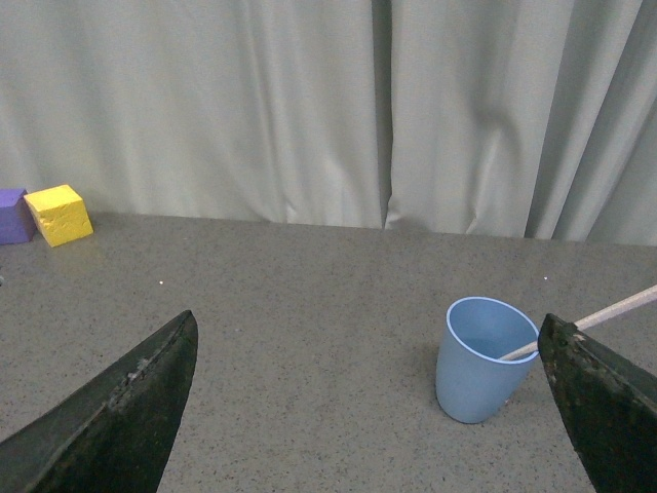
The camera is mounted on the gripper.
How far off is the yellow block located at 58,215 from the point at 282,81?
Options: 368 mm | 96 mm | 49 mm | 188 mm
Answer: 368 mm
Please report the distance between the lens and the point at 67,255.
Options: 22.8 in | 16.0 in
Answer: 22.8 in
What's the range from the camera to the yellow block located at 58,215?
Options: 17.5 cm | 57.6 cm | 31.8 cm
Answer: 57.6 cm
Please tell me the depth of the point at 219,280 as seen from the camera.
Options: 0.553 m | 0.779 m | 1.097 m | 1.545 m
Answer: 0.553 m
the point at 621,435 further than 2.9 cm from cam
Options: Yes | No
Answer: Yes
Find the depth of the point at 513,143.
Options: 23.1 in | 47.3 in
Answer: 23.1 in
